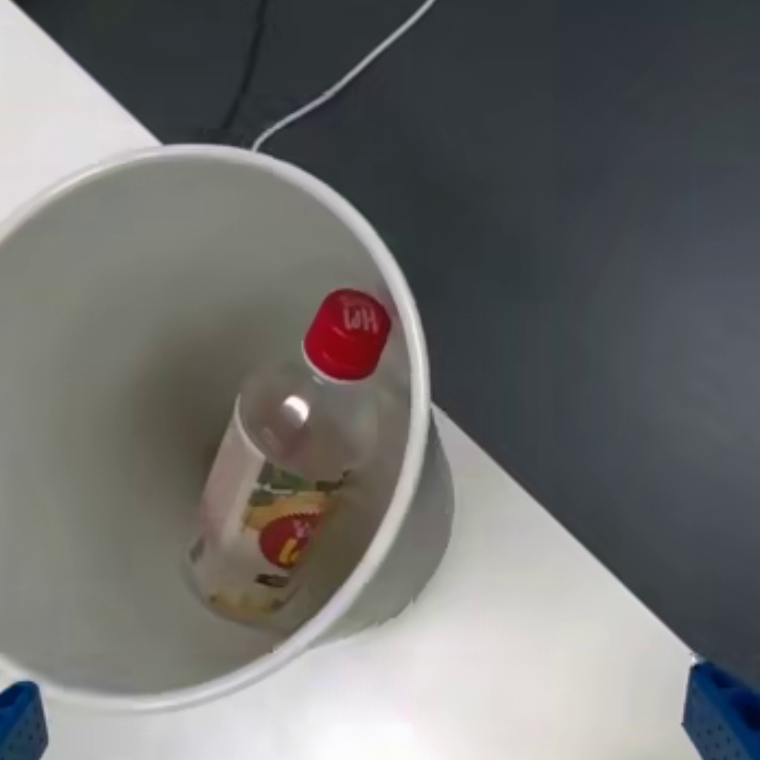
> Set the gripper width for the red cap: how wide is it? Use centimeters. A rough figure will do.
3 cm, roughly.
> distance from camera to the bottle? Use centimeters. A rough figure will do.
Estimated at 37 cm.
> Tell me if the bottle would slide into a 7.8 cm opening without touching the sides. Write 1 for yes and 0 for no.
1
